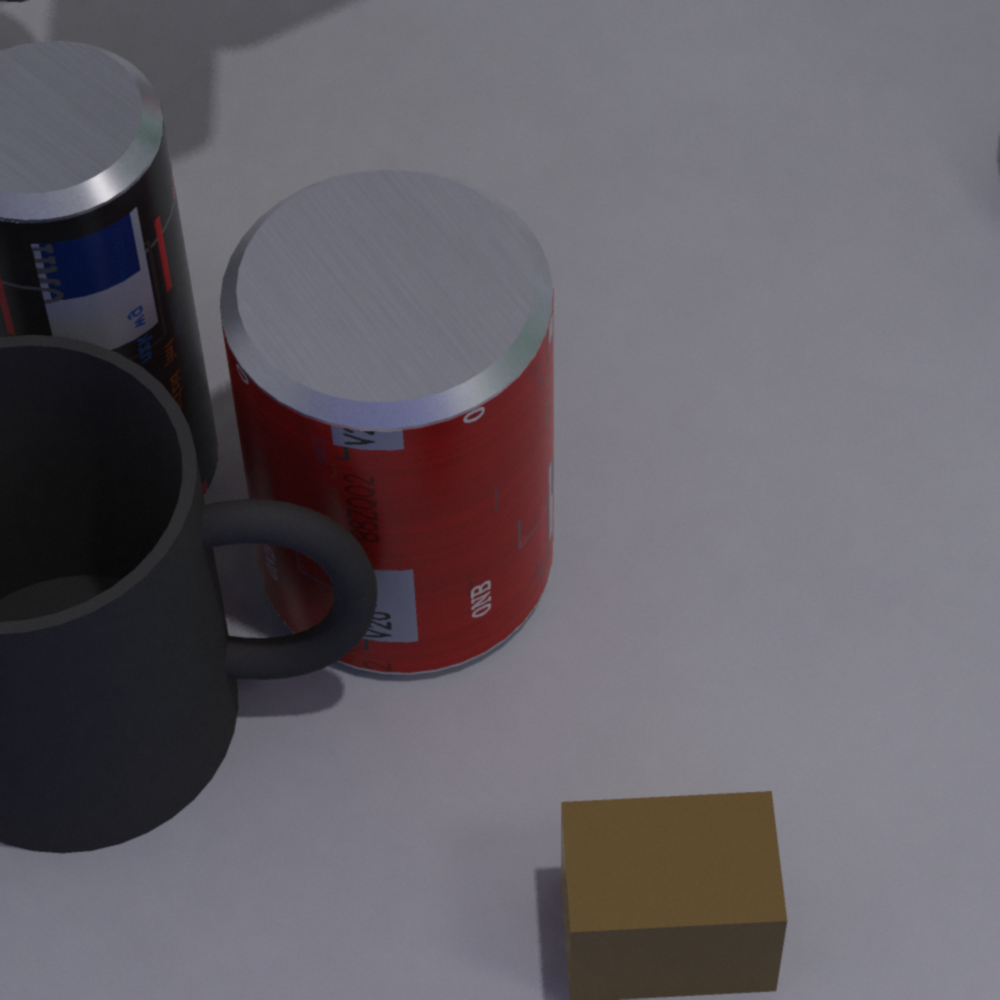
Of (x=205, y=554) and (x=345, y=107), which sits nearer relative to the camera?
(x=205, y=554)

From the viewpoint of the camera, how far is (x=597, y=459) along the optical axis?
722 mm

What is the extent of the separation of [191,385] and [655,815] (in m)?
0.157

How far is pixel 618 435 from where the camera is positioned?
72.6cm

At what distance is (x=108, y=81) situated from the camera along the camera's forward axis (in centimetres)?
61.8

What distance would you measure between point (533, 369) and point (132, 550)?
12.9 centimetres

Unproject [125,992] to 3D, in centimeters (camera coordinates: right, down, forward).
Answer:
(-8.6, 11.3, 63.8)

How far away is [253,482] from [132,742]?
6.7 cm

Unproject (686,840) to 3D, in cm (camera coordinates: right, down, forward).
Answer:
(4.1, 7.6, 61.8)

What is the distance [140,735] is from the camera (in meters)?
0.628

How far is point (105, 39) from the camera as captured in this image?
2.656ft

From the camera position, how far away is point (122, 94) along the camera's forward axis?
24.23 inches

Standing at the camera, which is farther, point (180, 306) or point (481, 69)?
point (481, 69)

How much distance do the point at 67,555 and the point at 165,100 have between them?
0.166 m

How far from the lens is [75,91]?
24.25 inches

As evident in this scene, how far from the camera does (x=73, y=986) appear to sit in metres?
0.639

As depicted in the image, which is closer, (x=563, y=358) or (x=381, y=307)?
(x=381, y=307)
